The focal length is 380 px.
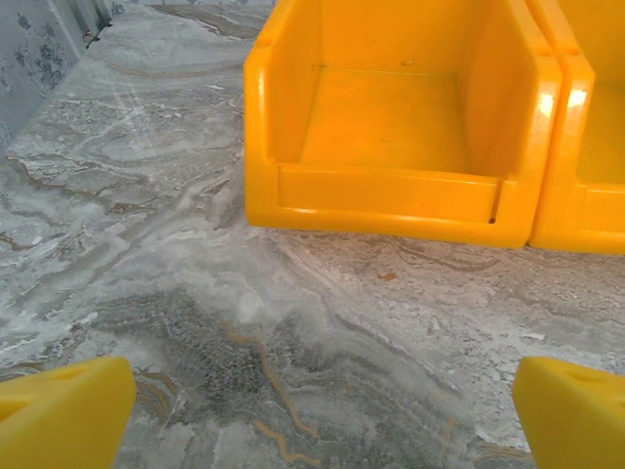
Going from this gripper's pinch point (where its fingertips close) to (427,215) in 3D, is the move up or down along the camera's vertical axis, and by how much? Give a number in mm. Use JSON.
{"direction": "up", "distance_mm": 43}

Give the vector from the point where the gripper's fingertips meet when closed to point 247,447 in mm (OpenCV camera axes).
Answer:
(-27, 43, 47)

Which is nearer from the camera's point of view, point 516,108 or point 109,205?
point 516,108

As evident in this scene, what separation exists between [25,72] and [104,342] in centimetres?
31.4

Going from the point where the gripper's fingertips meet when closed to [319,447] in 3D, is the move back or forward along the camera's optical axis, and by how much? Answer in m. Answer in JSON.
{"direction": "forward", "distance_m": 0.047}

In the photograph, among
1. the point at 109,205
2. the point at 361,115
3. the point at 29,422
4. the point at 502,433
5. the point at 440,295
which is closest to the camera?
the point at 29,422

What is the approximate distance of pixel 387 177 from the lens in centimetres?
15.9

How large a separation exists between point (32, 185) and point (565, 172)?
27.8 cm

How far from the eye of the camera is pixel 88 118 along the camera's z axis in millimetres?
265

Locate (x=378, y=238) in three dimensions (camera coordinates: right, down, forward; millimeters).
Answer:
(31, 2, 195)

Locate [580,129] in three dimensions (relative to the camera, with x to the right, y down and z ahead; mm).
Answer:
(99, -40, 142)

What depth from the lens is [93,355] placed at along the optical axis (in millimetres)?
163

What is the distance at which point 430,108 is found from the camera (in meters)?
0.25

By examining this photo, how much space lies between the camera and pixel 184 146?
0.802 feet

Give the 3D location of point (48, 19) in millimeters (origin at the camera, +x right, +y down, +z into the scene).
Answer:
(-261, -210, 368)

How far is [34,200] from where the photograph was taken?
21.9 centimetres

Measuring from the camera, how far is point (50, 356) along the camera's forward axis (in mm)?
163

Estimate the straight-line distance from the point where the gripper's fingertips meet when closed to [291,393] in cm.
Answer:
6.6

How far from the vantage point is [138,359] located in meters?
0.16

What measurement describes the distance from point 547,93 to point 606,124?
138mm

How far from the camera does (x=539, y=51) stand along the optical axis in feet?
0.49

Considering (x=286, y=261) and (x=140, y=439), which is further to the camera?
(x=286, y=261)

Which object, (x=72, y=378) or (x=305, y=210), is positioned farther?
(x=305, y=210)

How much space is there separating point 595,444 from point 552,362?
2.0cm

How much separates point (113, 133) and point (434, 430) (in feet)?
0.84

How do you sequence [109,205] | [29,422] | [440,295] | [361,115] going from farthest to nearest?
[361,115] → [109,205] → [440,295] → [29,422]

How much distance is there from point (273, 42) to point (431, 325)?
13.9 cm
